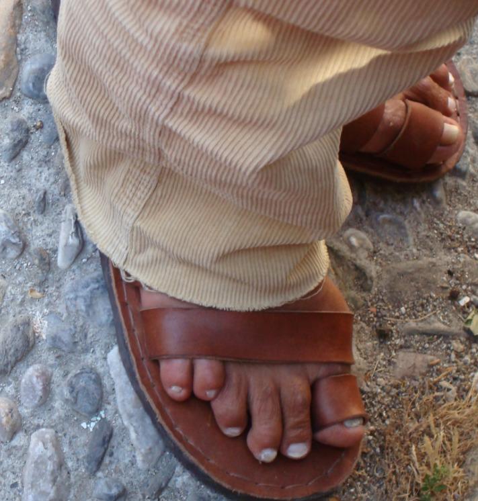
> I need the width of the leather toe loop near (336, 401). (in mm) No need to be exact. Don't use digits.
Twenty-eight millimetres.
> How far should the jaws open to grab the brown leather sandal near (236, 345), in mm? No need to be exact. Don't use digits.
One hundred one millimetres.
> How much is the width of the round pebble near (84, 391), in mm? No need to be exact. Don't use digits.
Twenty millimetres.
